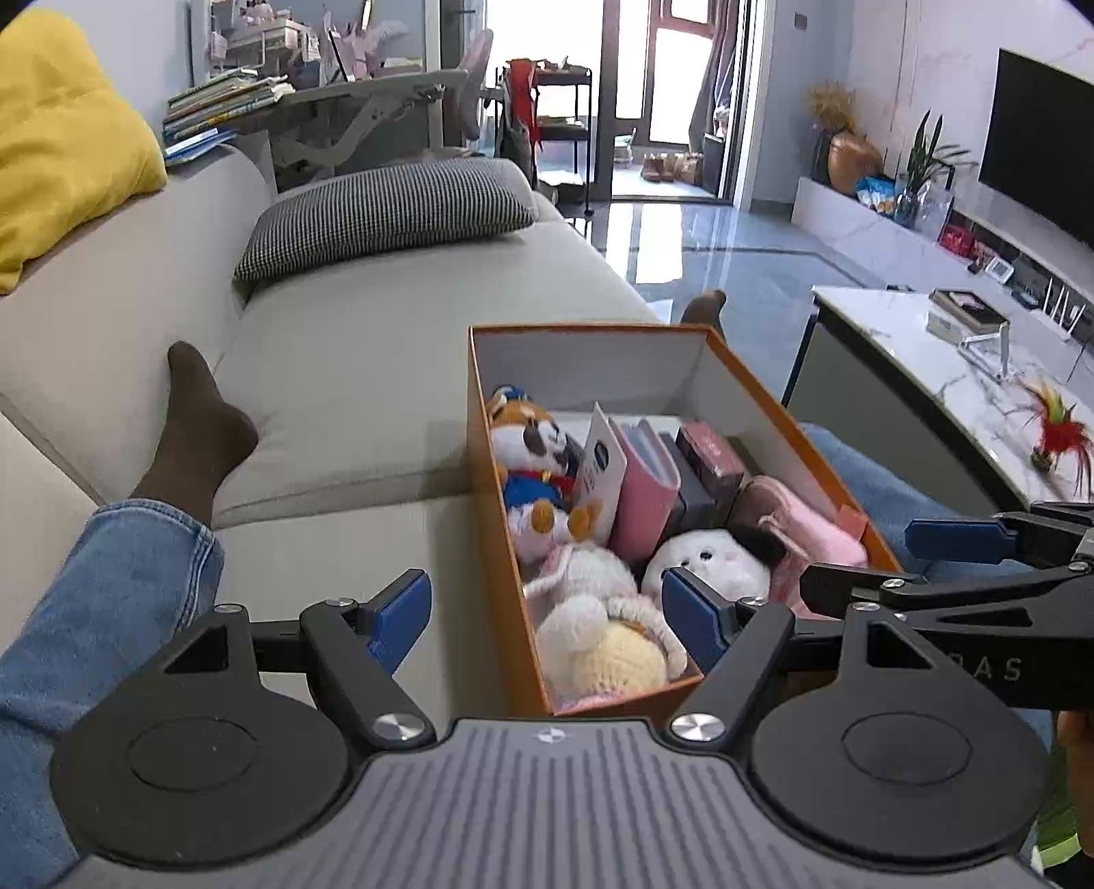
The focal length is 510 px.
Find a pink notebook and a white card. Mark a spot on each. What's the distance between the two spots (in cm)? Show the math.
Pink notebook: pixel (647, 479), depth ≈ 30.7 cm
White card: pixel (602, 466), depth ≈ 32.8 cm
Gap across the image ≈ 2.7 cm
Depth gap = 32.8 - 30.7 = 2.1 cm
Total distance = √(gap across the image² + depth gap²) = √(2.7² + 2.1²) = 3.4 cm
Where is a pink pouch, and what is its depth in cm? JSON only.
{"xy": [797, 527], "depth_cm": 28.9}
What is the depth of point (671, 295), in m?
1.66
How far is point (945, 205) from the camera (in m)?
1.50
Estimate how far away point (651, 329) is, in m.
0.43
